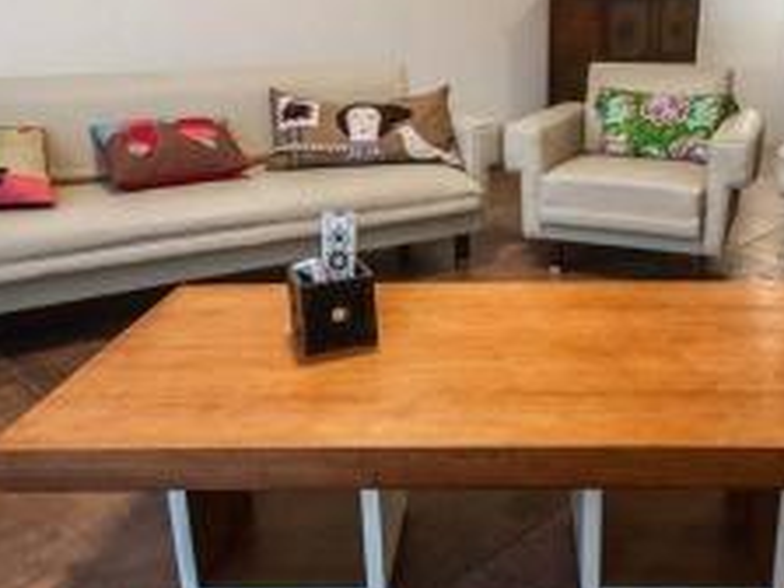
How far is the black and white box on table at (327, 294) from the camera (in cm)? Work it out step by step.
Edges: (326, 212), (338, 354)
Real size: about 25.1 cm
Size in pixels = sqrt((338 - 326)^2 + (354 - 212)^2) = 143 px
Focal length: about 740 px
Depth = focal length * real size / size in pixels = 740 * 25.1 / 143 = 129.9 cm
